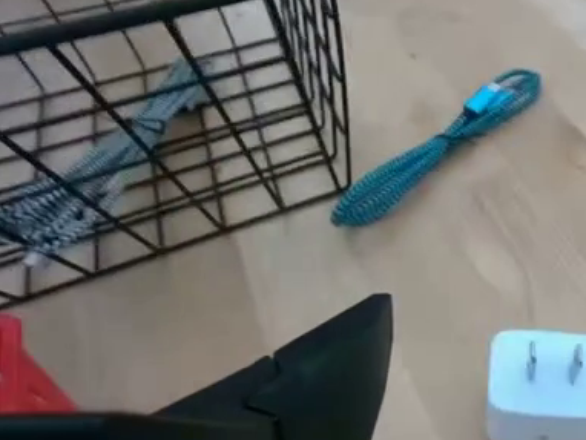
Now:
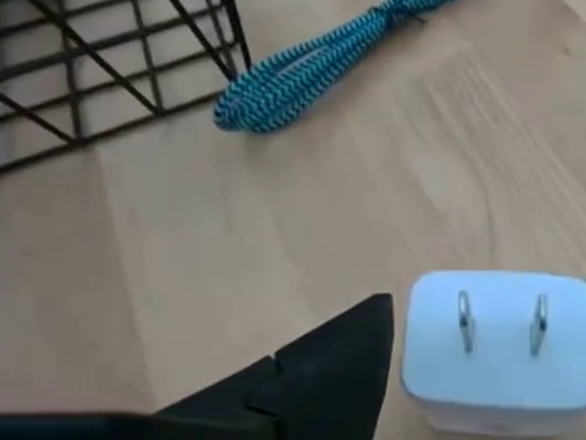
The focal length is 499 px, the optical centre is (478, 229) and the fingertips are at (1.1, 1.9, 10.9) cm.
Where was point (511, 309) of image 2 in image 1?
[558, 354]
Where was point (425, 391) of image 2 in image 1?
[503, 405]
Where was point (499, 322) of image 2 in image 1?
[551, 362]
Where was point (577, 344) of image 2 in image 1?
out of view
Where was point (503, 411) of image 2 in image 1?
[551, 420]
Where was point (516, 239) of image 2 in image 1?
[547, 309]
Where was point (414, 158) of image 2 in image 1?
[470, 246]
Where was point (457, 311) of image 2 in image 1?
[528, 354]
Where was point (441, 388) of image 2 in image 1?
[512, 403]
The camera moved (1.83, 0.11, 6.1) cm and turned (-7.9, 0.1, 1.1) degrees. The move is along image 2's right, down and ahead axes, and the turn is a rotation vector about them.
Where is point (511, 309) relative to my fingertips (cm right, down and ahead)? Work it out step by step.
Match in image 1: (558, 354)
Lens distortion: small
With the camera's turn undone = (558, 354) rotated by (7.9, -0.1, -1.1) degrees = (557, 281)
Shift in x = 557 - 511 = 46 px
Pixels from centre = 557 - 478 = 79 px
Depth = (focal length · move right - pixels from centre · move ahead) / shift = (499 · 1.83 - 79 · 6.1) / 46 = (913.17 - 481.9) / 46 = 431.27 / 46 = 9.4 cm
Right of the camera = (x - centre x) · depth / focal length = (511 - 478) · 9.4 / 499 = 0.6 cm
Down from the camera = (y - centre y) · depth / focal length = (309 - 229) · 9.4 / 499 = 1.5 cm
Offset = (right, down, depth) - fingertips = (0.6, 1.5, 9.4) - (1.1, 1.9, 10.9) = (-0.5, -0.4, -1.5) cm
If I closed now, would that point be between the fingertips? yes
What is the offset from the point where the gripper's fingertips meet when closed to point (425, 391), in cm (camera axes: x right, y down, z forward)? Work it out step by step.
Match in image 1: (503, 405)
Lens distortion: small
With the camera's turn undone = (503, 405) rotated by (7.9, -0.1, -1.1) degrees = (504, 330)
Shift in x = 504 - 425 = 79 px
Pixels from centre = 504 - 478 = 26 px
Depth = (focal length · move right - pixels from centre · move ahead) / shift = (499 · 1.83 - 26 · 6.1) / 79 = (913.17 - 158.6) / 79 = 754.57 / 79 = 9.6 cm
Right of the camera = (x - centre x) · depth / focal length = (425 - 478) · 9.6 / 499 = -1.0 cm
Down from the camera = (y - centre y) · depth / focal length = (391 - 229) · 9.6 / 499 = 3.1 cm
Offset = (right, down, depth) - fingertips = (-1.0, 3.1, 9.6) - (1.1, 1.9, 10.9) = (-2.1, 1.2, -1.3) cm
If I closed now, would that point be between the fingertips? maybe
